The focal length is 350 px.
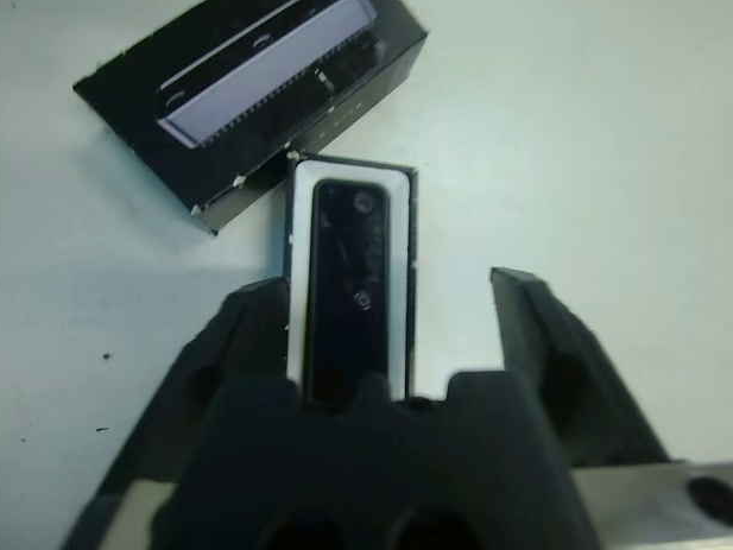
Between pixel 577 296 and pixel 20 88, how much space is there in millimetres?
252

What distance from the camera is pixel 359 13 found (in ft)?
0.45

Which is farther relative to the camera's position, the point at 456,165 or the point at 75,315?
the point at 456,165

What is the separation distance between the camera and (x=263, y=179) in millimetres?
134

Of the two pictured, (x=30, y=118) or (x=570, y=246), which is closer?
(x=30, y=118)

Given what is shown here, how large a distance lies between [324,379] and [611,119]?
0.20 m

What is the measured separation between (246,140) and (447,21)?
123 mm

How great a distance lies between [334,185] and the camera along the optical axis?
13.2 centimetres

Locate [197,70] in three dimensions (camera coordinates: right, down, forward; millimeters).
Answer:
(-55, -67, 122)

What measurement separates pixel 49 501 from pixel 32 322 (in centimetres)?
6.3

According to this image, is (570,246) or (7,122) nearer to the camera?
(7,122)

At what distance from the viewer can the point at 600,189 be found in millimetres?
185

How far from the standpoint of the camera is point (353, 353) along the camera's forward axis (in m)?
0.13

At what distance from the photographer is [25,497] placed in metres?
0.12

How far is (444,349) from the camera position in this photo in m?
0.16

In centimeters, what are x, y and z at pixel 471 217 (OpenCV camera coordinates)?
(5.0, -2.7, 16.7)

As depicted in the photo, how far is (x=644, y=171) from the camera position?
19.3 centimetres

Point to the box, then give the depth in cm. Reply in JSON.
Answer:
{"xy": [298, 275], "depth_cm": 12.6}
